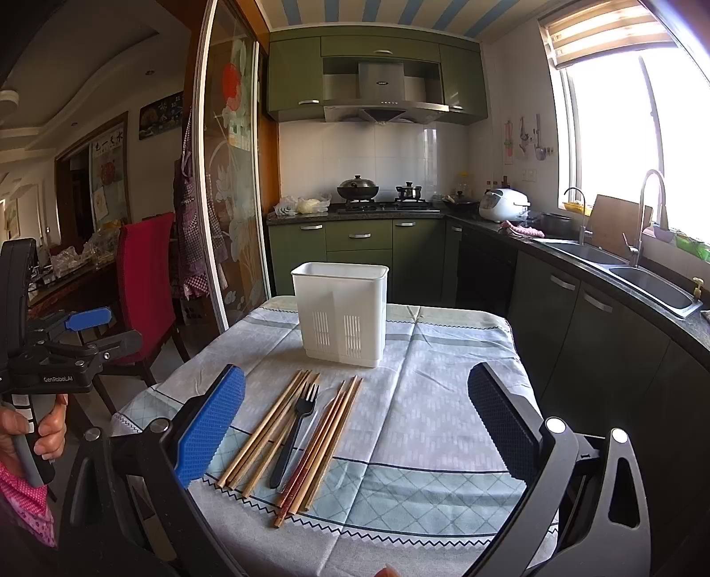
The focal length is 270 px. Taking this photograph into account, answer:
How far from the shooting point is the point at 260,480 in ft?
0.79

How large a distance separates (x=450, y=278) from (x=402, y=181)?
3.217 ft

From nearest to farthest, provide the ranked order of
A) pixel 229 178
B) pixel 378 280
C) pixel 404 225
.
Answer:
pixel 378 280 → pixel 229 178 → pixel 404 225

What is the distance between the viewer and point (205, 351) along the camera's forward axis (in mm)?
484

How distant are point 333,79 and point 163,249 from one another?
6.359 feet

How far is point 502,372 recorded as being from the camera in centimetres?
39.1

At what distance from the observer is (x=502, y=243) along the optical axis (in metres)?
1.13

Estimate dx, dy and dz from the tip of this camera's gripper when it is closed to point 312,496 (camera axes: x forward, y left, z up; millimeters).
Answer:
(95, 43, -175)

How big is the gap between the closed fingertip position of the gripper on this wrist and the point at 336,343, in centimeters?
31.0

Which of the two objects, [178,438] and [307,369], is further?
[307,369]

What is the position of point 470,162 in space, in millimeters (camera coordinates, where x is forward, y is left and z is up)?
(2131, -1076, 1191)

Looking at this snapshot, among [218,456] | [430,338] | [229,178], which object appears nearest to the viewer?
[218,456]

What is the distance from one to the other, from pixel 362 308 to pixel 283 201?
5.984 ft

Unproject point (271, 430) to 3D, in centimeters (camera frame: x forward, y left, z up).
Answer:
(31.1, 10.5, -17.7)

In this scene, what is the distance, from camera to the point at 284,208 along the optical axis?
1957 millimetres

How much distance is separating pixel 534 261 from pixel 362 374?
0.90 m

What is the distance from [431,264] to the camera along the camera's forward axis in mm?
1965

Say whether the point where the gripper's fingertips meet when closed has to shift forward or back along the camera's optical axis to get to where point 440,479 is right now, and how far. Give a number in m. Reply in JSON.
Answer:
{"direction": "forward", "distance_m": 0.108}

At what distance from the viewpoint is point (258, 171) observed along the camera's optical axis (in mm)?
1587

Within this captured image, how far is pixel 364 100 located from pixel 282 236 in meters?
1.16

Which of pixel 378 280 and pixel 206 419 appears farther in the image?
pixel 378 280

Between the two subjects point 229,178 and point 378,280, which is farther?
point 229,178

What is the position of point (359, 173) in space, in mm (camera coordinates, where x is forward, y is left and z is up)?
(2190, -59, 1026)

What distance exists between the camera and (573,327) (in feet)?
2.27

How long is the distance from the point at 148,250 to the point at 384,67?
80.11 inches

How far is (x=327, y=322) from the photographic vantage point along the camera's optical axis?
0.42 m

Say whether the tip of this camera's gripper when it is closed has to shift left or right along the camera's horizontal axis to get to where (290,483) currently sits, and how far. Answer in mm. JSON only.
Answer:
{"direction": "left", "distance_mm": 68}
